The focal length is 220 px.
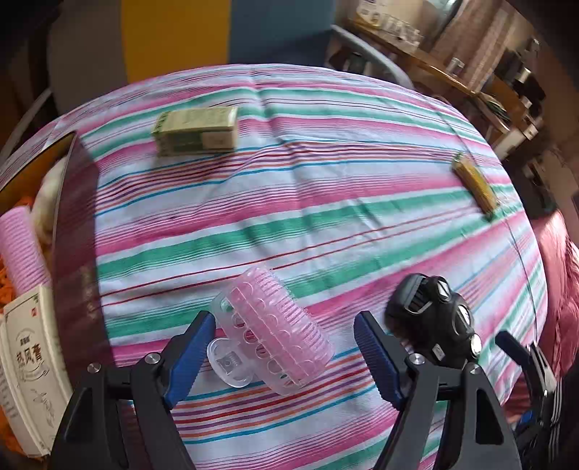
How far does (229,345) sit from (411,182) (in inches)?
8.66

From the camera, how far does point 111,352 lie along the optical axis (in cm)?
10.1

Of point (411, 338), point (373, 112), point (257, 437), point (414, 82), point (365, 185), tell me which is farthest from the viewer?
point (414, 82)

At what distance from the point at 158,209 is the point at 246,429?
0.16m

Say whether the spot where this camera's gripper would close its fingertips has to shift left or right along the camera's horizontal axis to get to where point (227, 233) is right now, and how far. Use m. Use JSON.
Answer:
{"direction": "left", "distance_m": 0.038}

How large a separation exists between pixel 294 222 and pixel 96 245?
0.15 meters

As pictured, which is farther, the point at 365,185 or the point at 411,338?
the point at 365,185

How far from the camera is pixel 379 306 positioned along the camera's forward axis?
0.14 metres

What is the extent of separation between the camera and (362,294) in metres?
0.14

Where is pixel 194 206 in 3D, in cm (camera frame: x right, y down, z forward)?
(-6.5, -3.3, 14.8)

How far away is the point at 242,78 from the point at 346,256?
0.25m

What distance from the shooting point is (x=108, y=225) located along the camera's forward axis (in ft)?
0.43

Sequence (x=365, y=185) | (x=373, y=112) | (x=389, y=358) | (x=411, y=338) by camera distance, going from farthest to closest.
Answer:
(x=373, y=112) → (x=365, y=185) → (x=411, y=338) → (x=389, y=358)

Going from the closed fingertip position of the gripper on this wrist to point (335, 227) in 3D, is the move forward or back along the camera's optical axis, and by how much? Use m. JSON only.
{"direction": "forward", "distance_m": 0.030}

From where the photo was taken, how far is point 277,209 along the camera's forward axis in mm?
157

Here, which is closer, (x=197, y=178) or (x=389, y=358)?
(x=389, y=358)

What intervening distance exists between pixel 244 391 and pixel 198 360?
1.72 inches

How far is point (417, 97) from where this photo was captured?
295 millimetres

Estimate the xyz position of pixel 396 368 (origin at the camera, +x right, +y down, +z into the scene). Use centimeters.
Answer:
(4.1, 4.3, 6.6)

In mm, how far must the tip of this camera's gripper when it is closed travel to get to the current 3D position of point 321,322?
25

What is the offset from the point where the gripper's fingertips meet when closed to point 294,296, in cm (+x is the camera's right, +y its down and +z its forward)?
(0.6, -0.7, 0.6)

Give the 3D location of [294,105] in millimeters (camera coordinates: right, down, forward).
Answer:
(10, -164, 208)

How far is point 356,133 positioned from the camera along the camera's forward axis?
0.21 meters

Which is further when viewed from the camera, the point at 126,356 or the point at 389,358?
the point at 126,356

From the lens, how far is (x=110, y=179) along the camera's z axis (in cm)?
14.4

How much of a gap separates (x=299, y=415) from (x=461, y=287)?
178mm

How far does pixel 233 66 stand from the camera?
228mm
